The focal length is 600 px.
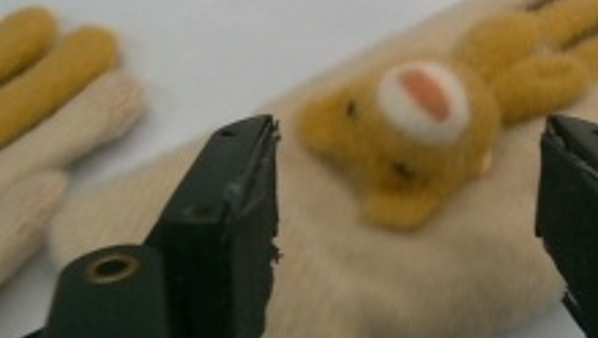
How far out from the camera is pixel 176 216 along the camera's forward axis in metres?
0.073

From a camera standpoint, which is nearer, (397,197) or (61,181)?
(397,197)

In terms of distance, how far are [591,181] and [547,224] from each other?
1.7 cm

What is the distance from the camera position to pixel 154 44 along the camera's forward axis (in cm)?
19.6

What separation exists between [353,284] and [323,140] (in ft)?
0.123

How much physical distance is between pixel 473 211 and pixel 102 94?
113mm

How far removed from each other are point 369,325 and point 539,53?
8.5 centimetres

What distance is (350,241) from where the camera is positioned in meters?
0.131

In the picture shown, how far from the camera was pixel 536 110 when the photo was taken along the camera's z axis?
14.1 cm

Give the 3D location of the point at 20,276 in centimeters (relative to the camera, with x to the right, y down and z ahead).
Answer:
(-6.8, 2.6, 15.6)

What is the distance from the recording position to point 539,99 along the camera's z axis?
141mm

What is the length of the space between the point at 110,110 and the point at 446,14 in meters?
0.106

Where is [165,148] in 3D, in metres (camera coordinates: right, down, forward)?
(-0.038, -0.006, 0.174)

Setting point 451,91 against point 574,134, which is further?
point 451,91

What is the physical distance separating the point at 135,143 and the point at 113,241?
0.161 ft

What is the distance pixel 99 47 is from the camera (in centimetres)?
18.9

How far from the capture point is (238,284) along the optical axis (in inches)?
2.95

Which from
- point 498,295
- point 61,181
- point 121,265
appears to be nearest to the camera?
point 121,265

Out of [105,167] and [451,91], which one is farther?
[105,167]

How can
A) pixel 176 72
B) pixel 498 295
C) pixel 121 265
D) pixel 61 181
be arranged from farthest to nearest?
pixel 176 72
pixel 61 181
pixel 498 295
pixel 121 265

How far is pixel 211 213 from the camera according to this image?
7.4 cm

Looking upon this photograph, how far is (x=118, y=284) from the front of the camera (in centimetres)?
6.7

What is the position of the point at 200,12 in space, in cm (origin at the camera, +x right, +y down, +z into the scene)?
(-3.3, -5.3, 20.2)
